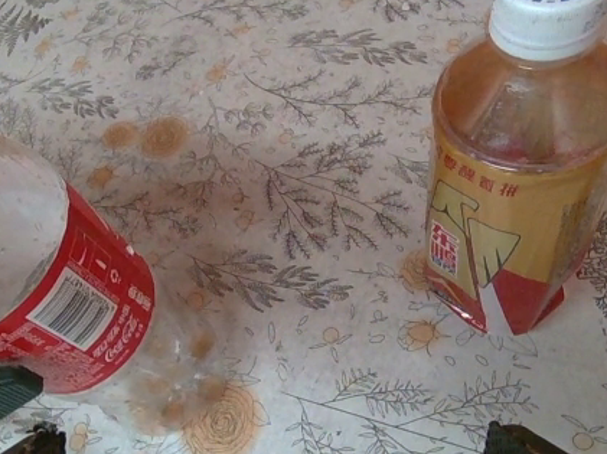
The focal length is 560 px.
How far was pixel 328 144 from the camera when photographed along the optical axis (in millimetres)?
383

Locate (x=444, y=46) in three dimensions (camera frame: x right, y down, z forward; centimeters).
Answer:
(9.7, -12.4, 40.5)

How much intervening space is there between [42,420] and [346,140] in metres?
0.261

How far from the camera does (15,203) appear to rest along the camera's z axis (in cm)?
16.2

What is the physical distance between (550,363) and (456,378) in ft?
0.149

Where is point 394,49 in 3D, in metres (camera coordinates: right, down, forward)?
(0.064, -0.125, 0.414)

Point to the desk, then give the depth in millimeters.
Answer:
(276, 91), 419 millimeters

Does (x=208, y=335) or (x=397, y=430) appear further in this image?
(x=208, y=335)

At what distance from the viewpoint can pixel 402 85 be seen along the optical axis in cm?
39.5

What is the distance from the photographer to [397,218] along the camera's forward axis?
34.2 cm

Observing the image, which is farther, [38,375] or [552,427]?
[552,427]

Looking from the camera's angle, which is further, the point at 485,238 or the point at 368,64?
the point at 368,64

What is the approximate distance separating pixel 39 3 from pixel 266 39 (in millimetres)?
264

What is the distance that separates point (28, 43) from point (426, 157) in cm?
39.4

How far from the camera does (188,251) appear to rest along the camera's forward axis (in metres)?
0.362

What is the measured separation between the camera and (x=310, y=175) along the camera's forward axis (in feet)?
1.224

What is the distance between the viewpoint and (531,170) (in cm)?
18.4

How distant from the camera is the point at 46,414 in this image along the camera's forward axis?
1.058ft
